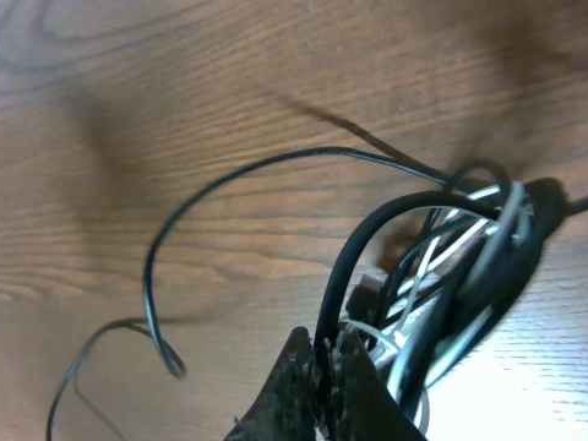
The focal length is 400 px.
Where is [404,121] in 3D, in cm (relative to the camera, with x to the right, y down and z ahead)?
(6.4, -5.7, 22.5)

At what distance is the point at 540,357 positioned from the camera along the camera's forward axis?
0.21 metres

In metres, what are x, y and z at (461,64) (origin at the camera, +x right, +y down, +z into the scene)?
(0.089, -0.083, 0.207)

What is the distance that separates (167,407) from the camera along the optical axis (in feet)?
1.18

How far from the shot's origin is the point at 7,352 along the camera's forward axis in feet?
1.57

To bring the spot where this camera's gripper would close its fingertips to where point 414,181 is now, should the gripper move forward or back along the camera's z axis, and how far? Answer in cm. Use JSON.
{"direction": "forward", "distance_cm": 13.3}

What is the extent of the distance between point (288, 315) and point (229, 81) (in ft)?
0.55

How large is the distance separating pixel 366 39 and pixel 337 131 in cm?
5.5

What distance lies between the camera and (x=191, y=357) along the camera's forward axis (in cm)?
33.5

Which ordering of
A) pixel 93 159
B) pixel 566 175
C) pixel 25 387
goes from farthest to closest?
1. pixel 25 387
2. pixel 93 159
3. pixel 566 175

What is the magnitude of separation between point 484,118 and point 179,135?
0.21 metres

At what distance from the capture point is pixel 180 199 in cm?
31.4

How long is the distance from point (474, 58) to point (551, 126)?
0.173ft

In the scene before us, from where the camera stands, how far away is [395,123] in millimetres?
228

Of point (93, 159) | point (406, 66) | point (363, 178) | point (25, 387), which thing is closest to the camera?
point (406, 66)

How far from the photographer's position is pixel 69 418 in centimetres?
43.9

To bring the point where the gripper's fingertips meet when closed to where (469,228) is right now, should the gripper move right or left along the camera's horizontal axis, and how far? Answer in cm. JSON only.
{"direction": "right", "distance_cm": 9.1}

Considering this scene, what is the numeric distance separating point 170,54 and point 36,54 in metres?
0.17

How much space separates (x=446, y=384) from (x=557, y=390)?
0.06 meters

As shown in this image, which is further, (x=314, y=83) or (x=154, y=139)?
(x=154, y=139)

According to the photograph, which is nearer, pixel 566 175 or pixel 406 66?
pixel 566 175

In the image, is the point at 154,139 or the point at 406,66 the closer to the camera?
the point at 406,66

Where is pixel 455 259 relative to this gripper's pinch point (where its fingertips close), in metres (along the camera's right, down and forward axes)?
(0.086, -0.013, 0.124)

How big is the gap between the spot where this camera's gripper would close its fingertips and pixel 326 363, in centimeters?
2.3

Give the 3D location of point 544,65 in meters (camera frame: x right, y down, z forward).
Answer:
(0.124, -0.077, 0.189)

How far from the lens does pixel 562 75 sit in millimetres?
186

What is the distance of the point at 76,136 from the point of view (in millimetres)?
361
